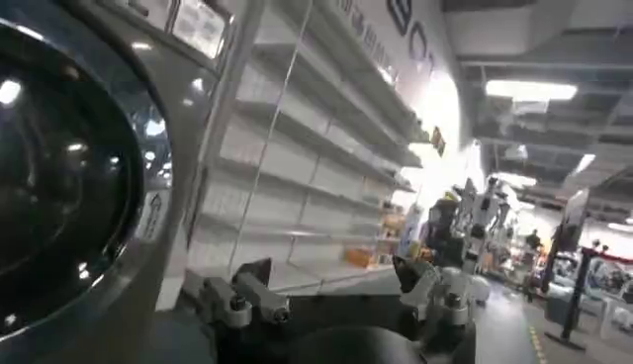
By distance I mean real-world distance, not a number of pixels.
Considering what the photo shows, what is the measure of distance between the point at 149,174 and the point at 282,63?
1.351 meters

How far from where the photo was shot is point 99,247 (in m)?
0.581

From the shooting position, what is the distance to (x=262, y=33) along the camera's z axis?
177.3 centimetres

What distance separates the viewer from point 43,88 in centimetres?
48.0

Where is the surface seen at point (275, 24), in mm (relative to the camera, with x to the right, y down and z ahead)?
(-250, -911, 1810)

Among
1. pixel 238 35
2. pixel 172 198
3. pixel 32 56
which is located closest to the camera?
pixel 32 56

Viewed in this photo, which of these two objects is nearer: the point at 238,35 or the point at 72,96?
the point at 72,96

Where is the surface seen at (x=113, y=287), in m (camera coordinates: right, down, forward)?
(-0.372, 0.177, 0.583)

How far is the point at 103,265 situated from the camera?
57.3 centimetres

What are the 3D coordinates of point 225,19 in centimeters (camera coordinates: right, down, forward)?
(-19.7, -34.8, 67.0)

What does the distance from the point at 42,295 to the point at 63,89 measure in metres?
0.326

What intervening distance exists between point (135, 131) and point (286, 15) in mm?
1552

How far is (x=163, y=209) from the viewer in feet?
2.054

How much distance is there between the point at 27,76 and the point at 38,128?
0.076 metres

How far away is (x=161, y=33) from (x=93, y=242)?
1.269ft

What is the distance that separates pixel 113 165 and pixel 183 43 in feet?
0.838

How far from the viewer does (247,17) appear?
1746 millimetres

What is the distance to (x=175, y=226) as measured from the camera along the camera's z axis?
67.2 cm

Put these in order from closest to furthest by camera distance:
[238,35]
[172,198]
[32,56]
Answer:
1. [32,56]
2. [172,198]
3. [238,35]

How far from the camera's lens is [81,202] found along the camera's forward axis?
22.28 inches

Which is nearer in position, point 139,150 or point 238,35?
point 139,150

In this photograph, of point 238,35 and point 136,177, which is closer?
point 136,177

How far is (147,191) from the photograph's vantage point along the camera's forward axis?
0.594 m
